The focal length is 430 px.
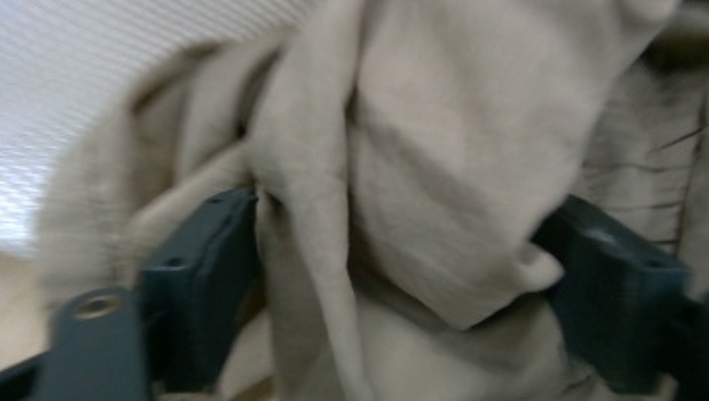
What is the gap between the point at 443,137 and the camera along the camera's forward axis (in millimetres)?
77

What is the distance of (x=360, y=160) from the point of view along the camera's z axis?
3.24 inches

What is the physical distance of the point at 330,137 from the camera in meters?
0.078

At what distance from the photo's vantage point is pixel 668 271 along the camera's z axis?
60 millimetres

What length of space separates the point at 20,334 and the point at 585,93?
0.651 ft

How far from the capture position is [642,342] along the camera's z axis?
0.203 ft

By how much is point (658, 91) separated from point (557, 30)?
0.061m

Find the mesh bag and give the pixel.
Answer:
(85, 46)

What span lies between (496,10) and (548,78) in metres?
0.015

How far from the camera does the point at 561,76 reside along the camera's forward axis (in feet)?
0.245

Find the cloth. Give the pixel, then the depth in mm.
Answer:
(431, 147), 76 mm

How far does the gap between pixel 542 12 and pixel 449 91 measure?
2.0cm

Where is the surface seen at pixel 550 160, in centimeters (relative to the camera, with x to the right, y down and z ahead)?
(3.5, -0.7, 7.6)

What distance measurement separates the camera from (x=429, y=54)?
0.079 metres

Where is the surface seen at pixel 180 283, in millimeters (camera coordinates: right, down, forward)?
(-26, 12, 65)

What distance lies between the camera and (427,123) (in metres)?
0.077
